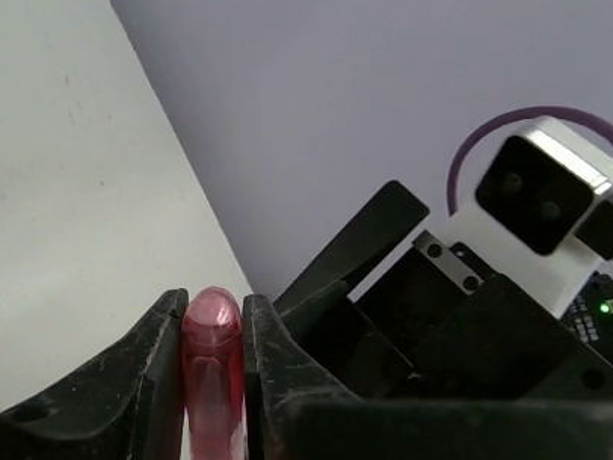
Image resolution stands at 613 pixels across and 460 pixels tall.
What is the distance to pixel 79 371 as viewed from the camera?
0.293ft

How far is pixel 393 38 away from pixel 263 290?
1.185 feet

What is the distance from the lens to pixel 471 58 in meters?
0.684

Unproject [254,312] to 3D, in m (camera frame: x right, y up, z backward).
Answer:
(-0.011, -0.017, -0.124)

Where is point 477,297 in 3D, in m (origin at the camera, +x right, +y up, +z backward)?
(0.066, -0.027, -0.239)

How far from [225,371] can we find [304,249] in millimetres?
657

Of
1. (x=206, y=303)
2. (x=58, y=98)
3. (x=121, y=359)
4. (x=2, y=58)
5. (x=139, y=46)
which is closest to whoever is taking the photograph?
(x=121, y=359)

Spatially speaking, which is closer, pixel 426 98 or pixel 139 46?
pixel 426 98

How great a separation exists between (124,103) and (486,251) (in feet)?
1.641

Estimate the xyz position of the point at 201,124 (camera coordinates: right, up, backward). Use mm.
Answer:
(-139, 139, -774)

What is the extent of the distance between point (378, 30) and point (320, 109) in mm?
111

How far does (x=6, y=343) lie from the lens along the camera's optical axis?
1.269 ft

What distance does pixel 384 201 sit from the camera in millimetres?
254

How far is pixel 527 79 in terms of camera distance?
26.68 inches

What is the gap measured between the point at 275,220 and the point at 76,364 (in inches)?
15.37

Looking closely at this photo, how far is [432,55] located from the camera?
69.2 centimetres

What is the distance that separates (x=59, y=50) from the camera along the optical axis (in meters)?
0.567

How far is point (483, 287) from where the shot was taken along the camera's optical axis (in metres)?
0.239

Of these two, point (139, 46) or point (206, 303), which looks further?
point (139, 46)

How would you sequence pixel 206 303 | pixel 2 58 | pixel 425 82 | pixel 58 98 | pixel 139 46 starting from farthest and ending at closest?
pixel 139 46
pixel 425 82
pixel 58 98
pixel 2 58
pixel 206 303

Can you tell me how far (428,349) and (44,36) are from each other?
0.495m

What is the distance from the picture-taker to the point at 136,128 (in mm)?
649
